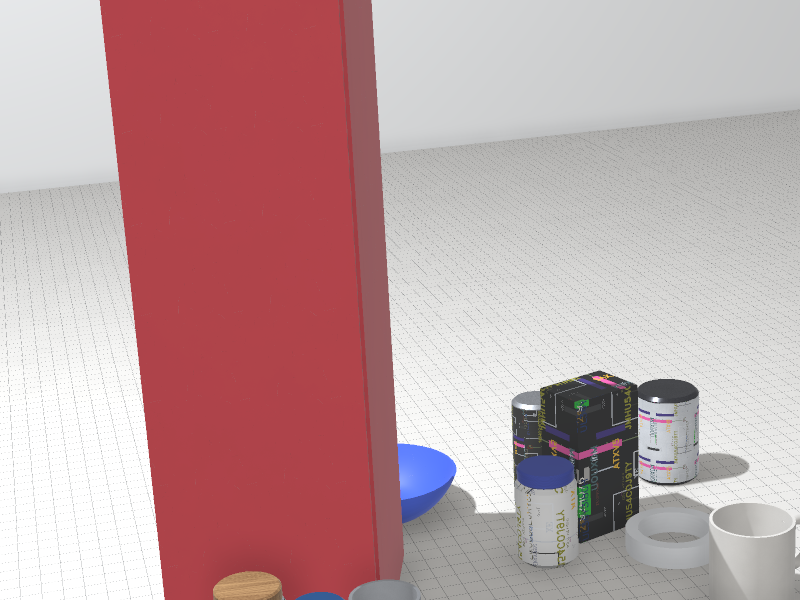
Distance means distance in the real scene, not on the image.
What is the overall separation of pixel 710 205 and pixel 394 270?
2.346ft

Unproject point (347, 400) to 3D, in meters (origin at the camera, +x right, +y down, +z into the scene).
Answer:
(-0.048, 0.091, 1.440)

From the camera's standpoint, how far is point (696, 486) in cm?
186.9

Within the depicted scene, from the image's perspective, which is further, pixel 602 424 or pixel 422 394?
pixel 422 394

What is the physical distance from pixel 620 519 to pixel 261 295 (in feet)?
1.855

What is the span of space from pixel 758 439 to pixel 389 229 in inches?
48.82

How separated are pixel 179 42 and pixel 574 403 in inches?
23.78

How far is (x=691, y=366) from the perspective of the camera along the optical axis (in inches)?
89.07

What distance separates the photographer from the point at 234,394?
1.448m

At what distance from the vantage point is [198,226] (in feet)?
4.602

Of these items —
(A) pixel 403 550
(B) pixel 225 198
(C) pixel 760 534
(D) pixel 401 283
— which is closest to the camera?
(B) pixel 225 198

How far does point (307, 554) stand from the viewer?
1.490 meters

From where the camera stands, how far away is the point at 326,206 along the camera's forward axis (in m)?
1.388

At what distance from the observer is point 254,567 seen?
4.915 ft

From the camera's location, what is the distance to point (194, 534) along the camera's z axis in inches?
58.78

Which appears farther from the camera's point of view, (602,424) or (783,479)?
(783,479)

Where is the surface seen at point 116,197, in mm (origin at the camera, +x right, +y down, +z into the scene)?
(-623, -225, 3496)
